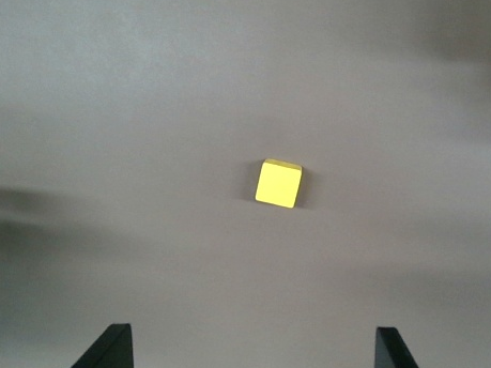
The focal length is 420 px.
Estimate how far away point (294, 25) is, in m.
0.528
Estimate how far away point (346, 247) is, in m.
0.578
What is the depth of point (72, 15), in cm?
54.1
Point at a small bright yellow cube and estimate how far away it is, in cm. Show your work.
Location: (280, 177)
Endpoints: (274, 203), (283, 162)
Span in the image = sqrt((283 - 274)^2 + (203 - 162)^2) = 42 px
Actual span ≈ 5.4 cm
Depth = focal length * actual span / span in the image = 420 * 5.4 / 42 = 54.0 cm
